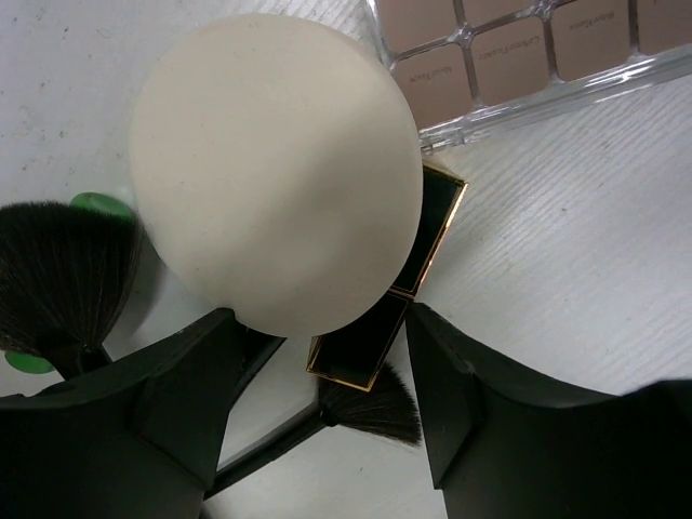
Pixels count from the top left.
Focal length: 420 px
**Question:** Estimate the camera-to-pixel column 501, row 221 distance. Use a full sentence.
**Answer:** From where the picture was taken, pixel column 501, row 221 is about 5.5 in away.

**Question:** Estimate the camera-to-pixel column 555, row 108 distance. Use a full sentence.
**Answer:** Relative to the camera, pixel column 555, row 108 sits at a depth of 4.9 in.

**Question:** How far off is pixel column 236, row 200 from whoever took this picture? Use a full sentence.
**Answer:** Along the camera's viewing axis, pixel column 236, row 200 is 4.6 in out.

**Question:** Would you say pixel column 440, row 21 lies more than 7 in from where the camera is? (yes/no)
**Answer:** No.

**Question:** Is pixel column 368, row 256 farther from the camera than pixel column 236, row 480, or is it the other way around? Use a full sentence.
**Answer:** From the camera's viewpoint, the farther of pixel column 368, row 256 and pixel column 236, row 480 is pixel column 236, row 480.

